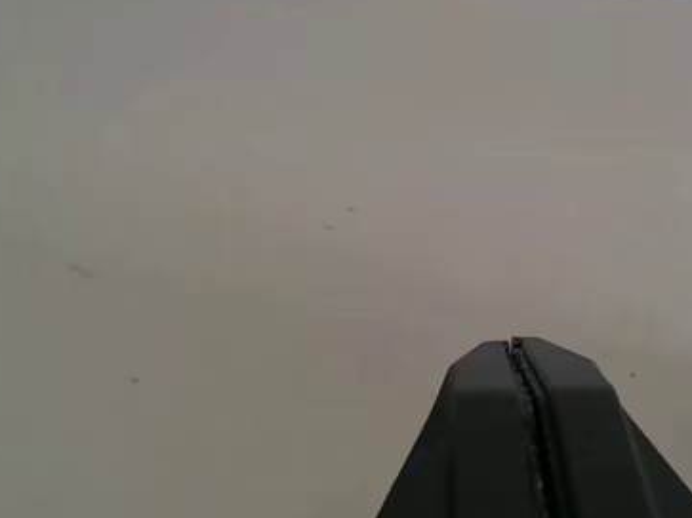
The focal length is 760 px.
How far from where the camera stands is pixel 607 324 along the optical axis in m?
0.212

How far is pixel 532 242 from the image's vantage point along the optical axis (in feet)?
0.826

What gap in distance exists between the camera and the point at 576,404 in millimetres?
70

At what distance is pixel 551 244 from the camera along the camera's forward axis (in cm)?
25.1

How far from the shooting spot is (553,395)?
72mm

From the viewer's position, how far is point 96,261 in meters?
0.239

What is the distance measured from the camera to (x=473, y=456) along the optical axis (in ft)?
0.219

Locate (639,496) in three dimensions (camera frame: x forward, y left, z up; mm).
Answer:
(61, -25, -20)

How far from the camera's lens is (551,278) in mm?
232

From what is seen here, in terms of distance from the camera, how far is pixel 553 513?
6.2 cm
